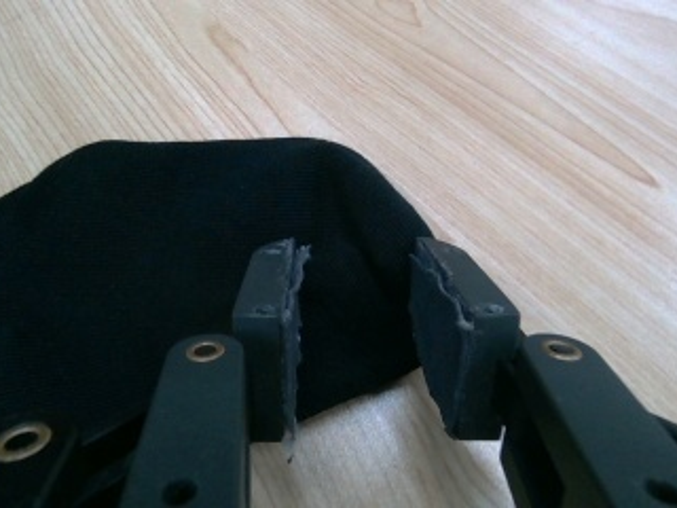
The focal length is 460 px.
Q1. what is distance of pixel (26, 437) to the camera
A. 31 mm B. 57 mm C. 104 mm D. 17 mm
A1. B. 57 mm

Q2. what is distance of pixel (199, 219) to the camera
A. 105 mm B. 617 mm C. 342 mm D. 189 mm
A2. A. 105 mm

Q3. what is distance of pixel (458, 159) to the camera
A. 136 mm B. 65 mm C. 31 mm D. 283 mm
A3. A. 136 mm

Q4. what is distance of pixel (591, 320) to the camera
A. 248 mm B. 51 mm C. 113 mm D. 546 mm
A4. C. 113 mm

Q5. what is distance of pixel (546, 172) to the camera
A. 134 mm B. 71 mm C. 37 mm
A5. A. 134 mm

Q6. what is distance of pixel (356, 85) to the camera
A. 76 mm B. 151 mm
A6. B. 151 mm

